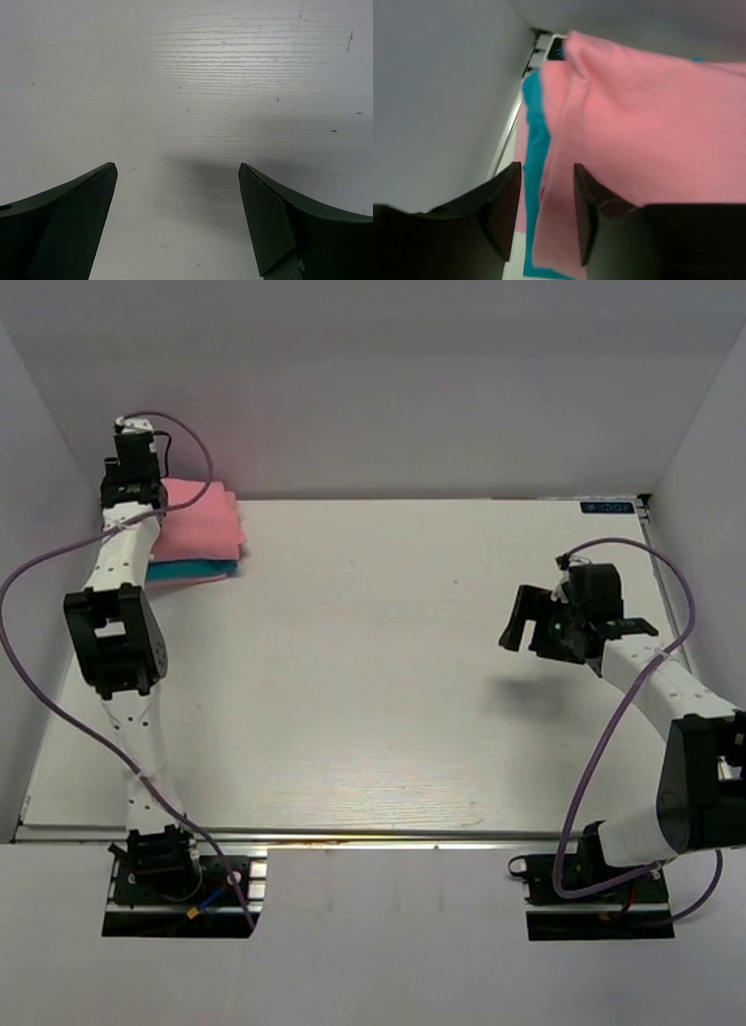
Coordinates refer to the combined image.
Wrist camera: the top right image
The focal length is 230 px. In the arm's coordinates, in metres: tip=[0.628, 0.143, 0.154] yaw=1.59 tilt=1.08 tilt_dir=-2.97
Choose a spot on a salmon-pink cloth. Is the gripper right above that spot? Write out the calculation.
Salmon-pink cloth: at (647, 116)
Going straight down, the gripper lands at: (559, 170)
Gap right in the picture ≈ 0.068 m
Gap up in the picture ≈ 0.042 m
Picture right, in the arm's axes = (cos(yaw), sin(yaw)) = (cos(1.59), sin(1.59)) = (-0.019, 1.000)
Picture up, in the arm's axes = (-sin(yaw), cos(yaw)) = (-1.000, -0.019)
Move = gap right · picture right + gap up · picture up = 0.068 · (-0.019, 1.000) + 0.042 · (-1.000, -0.019) = (-0.043, 0.067) m
New position = tip + move = (0.628, 0.143) + (-0.043, 0.067) = (0.585, 0.210) m
Distance to move = √((-0.043)² + 0.067²) = 0.080 m
Lined up (within 0.02 m)? 0.080 ≥ 0.02, so no
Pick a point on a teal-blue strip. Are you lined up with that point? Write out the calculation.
Teal-blue strip: at (534, 134)
Going straight down, the gripper lands at: (559, 170)
Gap right in the picture ≈ -0.032 m
Gap up in the picture ≈ 0.036 m
Picture right, in the arm's axes = (cos(yaw), sin(yaw)) = (cos(1.59), sin(1.59)) = (-0.019, 1.000)
Picture up, in the arm's axes = (-sin(yaw), cos(yaw)) = (-1.000, -0.019)
Move = gap right · picture right + gap up · picture up = -0.032 · (-0.019, 1.000) + 0.036 · (-1.000, -0.019) = (-0.035, -0.033) m
New position = tip + move = (0.628, 0.143) + (-0.035, -0.033) = (0.593, 0.110) m
Distance to move = √((-0.035)² + (-0.033)²) = 0.048 m
Lined up (within 0.02 m)? 0.048 ≥ 0.02, so no
